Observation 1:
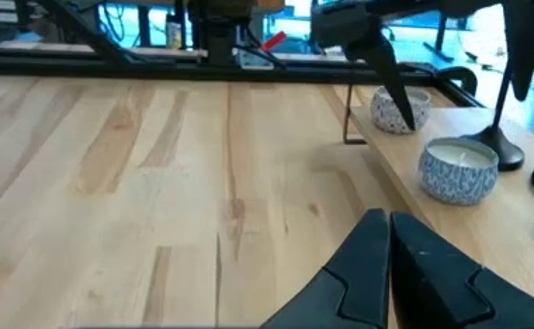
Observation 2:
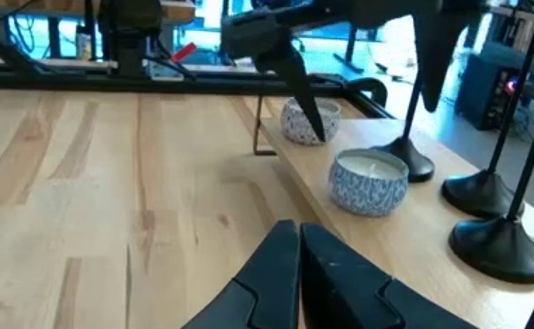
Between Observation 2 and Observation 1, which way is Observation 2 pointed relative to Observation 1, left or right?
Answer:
Right.
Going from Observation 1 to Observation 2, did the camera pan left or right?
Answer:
Right.
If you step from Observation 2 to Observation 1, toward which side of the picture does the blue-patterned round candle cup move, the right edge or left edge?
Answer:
Right edge.
